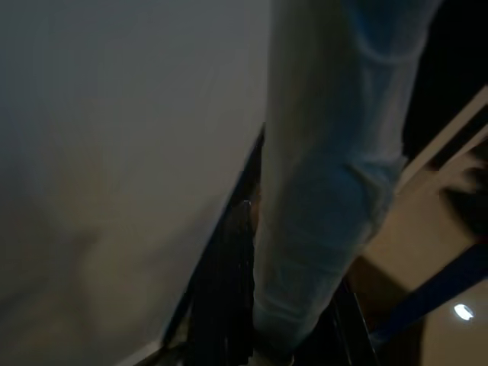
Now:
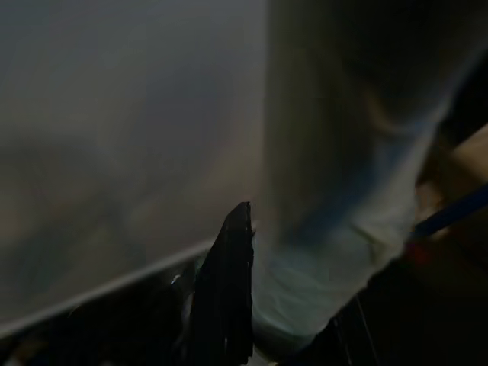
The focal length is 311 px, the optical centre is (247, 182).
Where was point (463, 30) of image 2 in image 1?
on the gripper
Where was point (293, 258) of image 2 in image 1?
moved
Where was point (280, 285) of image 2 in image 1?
moved
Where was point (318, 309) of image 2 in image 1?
moved
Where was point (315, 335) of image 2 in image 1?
on the gripper
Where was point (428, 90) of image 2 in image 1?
on the gripper
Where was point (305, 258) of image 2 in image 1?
moved
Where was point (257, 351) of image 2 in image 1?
on the gripper
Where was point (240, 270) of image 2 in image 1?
on the gripper
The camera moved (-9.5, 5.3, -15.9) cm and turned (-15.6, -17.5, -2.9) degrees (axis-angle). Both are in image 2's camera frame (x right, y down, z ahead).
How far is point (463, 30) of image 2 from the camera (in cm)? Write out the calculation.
Match in image 1: it moves with the camera, so can't triangulate
Estimated depth ~ 4.0 cm
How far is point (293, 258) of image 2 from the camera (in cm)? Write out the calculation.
Match in image 1: it moved, so can't triangulate
Estimated depth ~ 6.3 cm
